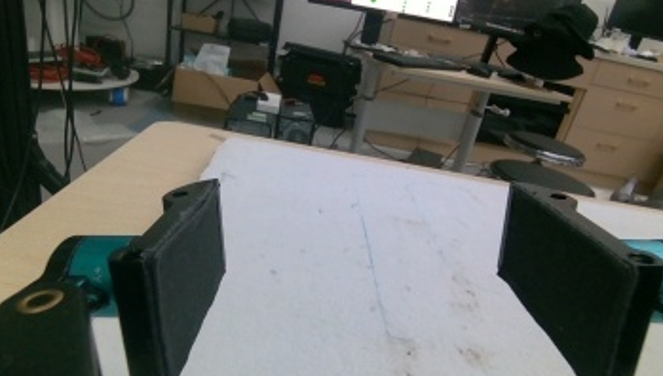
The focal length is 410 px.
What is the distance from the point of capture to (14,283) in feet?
0.682

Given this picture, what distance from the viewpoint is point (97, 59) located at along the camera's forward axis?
7.746 ft

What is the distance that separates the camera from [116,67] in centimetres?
254.7

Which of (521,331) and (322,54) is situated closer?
(521,331)

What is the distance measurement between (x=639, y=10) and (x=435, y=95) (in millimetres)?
1448

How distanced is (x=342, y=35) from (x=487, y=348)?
3035 mm

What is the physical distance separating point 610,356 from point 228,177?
0.306m

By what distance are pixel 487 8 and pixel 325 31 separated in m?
1.438

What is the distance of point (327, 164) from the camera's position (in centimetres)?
41.5

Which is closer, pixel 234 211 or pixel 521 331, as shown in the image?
pixel 521 331

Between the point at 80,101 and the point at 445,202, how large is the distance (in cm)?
260.2

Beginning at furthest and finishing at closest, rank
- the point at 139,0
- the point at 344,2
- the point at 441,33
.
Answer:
1. the point at 139,0
2. the point at 441,33
3. the point at 344,2

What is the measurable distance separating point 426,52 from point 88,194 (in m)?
2.490

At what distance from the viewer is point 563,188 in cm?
124.1

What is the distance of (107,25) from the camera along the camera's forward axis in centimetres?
281.1

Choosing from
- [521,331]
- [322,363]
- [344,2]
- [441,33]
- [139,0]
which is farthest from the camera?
[139,0]

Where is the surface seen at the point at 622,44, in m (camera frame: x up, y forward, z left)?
(0.937, 2.709, -1.897)

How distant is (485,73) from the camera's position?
164.3cm

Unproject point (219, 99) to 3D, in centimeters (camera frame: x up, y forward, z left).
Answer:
(52.1, 242.0, 66.2)

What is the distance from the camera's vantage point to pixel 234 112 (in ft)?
5.070

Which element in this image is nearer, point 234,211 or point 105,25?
point 234,211

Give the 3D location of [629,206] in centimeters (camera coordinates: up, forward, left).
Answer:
(-2.1, 48.9, -35.1)

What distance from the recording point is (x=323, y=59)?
2.513m
